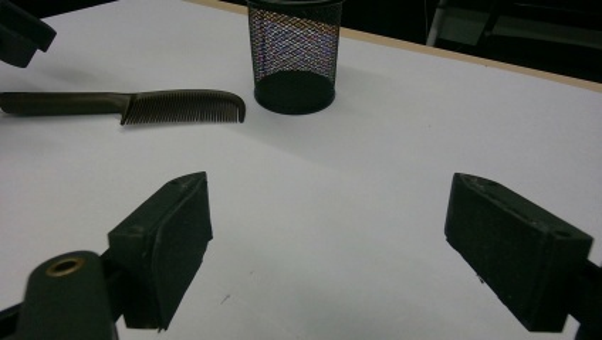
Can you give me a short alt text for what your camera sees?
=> Comb and mesh cup on a white table, seen between gripper fingers
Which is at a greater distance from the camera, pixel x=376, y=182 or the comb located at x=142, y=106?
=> The comb located at x=142, y=106
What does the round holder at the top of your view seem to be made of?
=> It seems to be made of dark metal mesh.
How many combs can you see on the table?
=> I can see one comb.
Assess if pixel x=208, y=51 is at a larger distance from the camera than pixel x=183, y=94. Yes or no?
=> Yes
